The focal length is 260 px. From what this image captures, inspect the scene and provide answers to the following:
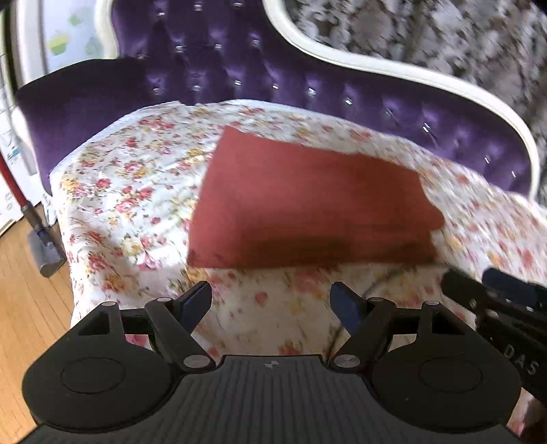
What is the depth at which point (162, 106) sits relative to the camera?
1.757 feet

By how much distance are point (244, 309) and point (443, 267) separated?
241 mm

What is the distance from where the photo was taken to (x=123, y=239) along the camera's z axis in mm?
264

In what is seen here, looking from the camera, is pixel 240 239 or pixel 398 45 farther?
pixel 398 45

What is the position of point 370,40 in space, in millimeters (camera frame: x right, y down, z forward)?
(246, -462, 465)

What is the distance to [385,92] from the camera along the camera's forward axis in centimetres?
48.4

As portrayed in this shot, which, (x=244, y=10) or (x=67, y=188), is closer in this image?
(x=67, y=188)

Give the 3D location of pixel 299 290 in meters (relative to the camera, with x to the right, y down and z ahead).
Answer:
(0.027, 0.061, 0.239)

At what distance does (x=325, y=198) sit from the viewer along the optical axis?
0.28 meters

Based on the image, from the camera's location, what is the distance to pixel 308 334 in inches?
8.46

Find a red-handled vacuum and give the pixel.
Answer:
(38, 232)

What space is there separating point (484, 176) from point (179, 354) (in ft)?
2.30

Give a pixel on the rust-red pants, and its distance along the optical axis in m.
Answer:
[308,202], 0.275 m

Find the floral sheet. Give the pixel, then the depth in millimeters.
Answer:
(137,191), 315 millimeters

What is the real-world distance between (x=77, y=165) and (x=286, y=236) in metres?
0.37

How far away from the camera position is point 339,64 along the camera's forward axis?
509mm

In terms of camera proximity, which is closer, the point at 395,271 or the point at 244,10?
the point at 395,271

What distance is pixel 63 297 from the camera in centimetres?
55.6

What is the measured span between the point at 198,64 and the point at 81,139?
350 mm

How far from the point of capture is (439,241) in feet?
0.94
